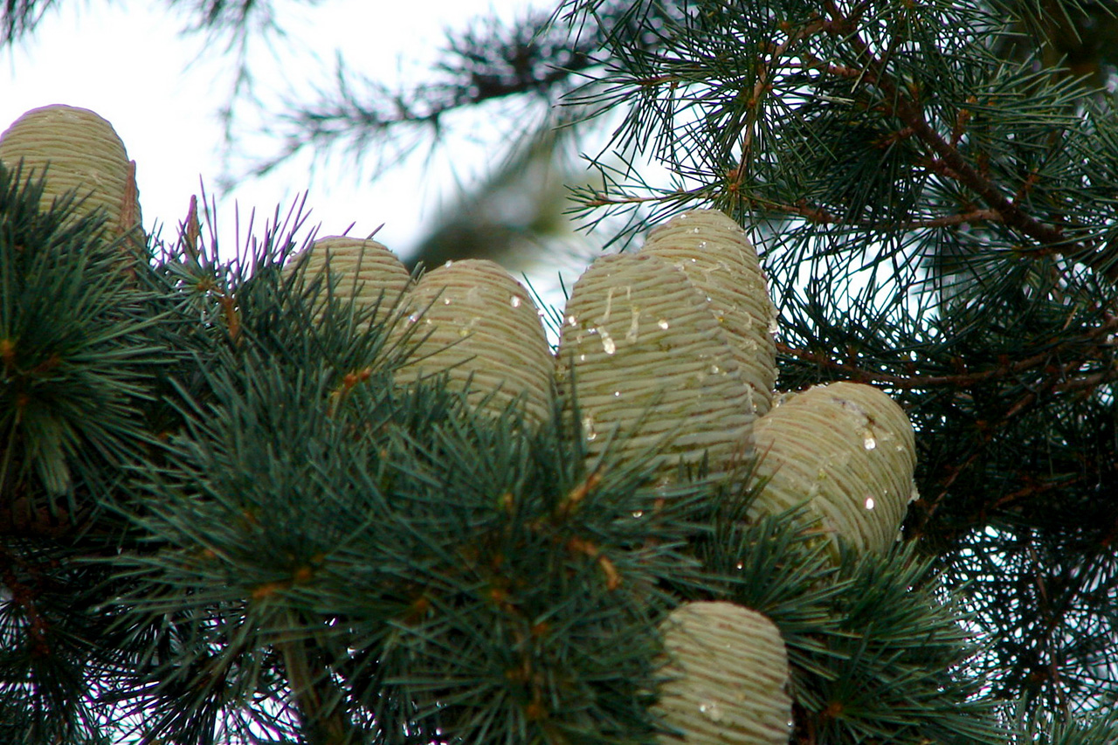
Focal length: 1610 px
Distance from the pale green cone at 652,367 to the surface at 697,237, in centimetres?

7.9 cm

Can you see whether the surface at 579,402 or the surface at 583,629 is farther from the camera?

the surface at 579,402

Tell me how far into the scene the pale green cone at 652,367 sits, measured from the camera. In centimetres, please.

46.5 cm

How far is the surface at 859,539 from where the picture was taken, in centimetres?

48.3 cm

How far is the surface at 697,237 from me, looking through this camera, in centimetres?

52.8 cm

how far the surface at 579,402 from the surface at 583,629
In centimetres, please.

8.4 cm

